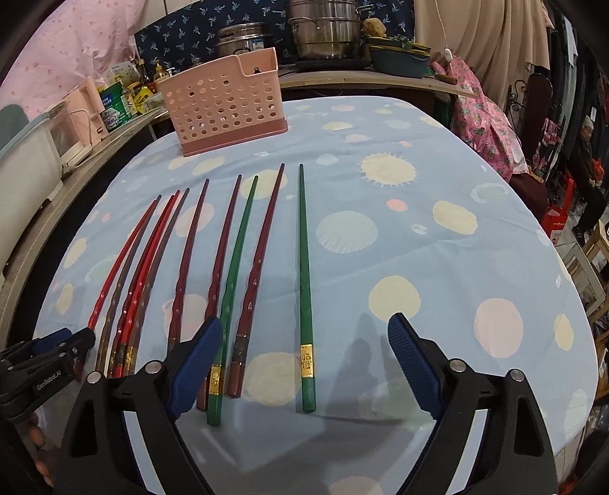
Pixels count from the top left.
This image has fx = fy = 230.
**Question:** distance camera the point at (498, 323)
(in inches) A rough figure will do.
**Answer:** 5

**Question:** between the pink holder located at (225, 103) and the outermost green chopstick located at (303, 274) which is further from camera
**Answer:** pink holder

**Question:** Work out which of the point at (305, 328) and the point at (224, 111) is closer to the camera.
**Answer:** point at (305, 328)

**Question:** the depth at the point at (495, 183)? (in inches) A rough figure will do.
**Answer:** 8

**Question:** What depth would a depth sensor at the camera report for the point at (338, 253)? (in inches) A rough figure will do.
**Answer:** 7

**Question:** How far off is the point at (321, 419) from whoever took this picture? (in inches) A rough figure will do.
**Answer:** 4

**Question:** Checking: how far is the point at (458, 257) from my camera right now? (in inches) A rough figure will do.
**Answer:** 6

